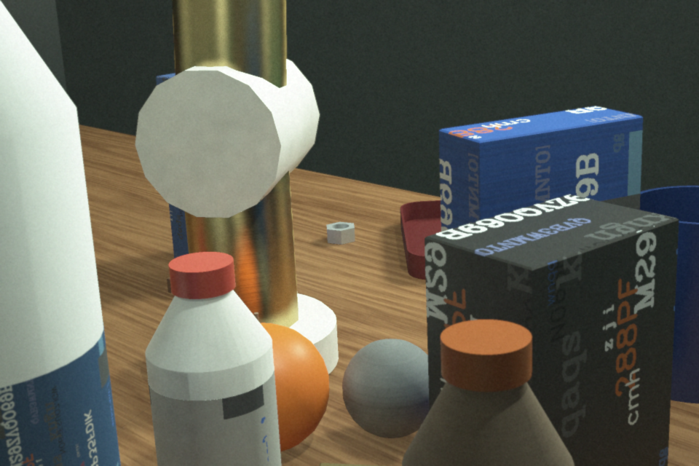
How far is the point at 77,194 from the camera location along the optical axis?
34.1 cm

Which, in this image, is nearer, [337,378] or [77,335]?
[77,335]

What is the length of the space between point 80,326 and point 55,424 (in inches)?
1.28

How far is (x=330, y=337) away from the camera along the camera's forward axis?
68.3 cm

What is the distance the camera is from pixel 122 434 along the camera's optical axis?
625mm

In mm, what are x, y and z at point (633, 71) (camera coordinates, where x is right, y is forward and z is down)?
(876, 3217, -497)

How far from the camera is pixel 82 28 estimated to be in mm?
3098

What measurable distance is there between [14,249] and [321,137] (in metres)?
2.93

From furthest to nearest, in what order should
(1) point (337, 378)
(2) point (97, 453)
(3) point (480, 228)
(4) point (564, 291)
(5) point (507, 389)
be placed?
1. (1) point (337, 378)
2. (3) point (480, 228)
3. (4) point (564, 291)
4. (2) point (97, 453)
5. (5) point (507, 389)

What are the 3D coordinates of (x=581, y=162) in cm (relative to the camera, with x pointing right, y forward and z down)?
(11.5, 51.6, -3.5)

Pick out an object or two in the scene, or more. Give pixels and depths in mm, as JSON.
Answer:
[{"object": "ball", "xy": [387, 388], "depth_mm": 575}, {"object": "bottle", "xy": [211, 372], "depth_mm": 470}]

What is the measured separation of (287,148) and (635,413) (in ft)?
0.88

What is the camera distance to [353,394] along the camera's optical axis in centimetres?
58.5

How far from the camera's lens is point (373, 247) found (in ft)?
3.13

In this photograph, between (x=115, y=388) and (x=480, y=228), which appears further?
(x=115, y=388)

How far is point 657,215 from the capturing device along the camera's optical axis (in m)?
0.46

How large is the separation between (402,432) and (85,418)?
10.59 inches

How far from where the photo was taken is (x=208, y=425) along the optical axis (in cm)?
47.7
